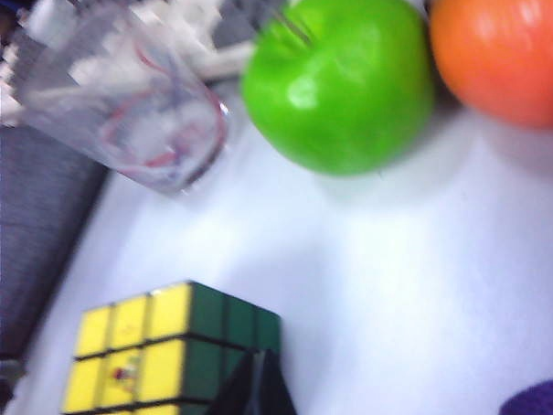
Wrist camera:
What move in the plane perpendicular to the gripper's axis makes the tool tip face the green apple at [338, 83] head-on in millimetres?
22 mm to the right and 38 mm up.
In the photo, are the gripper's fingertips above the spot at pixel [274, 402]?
Yes.
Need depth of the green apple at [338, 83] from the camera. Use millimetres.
It's about 147 mm away.
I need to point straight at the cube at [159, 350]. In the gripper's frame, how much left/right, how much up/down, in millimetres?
To line the gripper up with the cube at [159, 350] in its own frame, it should move 37 mm to the left and 35 mm down.
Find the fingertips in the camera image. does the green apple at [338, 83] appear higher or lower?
In the camera image, the green apple at [338, 83] appears higher than the fingertips.
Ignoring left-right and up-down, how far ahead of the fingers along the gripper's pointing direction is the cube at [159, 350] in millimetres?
Approx. 28 mm.
